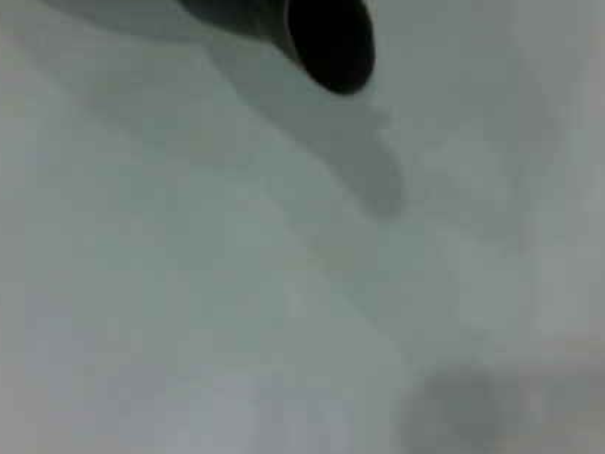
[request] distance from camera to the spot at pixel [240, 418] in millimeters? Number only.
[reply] 193
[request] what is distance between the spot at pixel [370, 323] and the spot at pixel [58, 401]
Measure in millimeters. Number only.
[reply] 71
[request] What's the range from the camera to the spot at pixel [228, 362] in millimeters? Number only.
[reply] 195
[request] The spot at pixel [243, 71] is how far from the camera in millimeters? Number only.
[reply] 212
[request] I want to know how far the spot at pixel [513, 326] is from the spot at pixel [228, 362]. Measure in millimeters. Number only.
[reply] 68
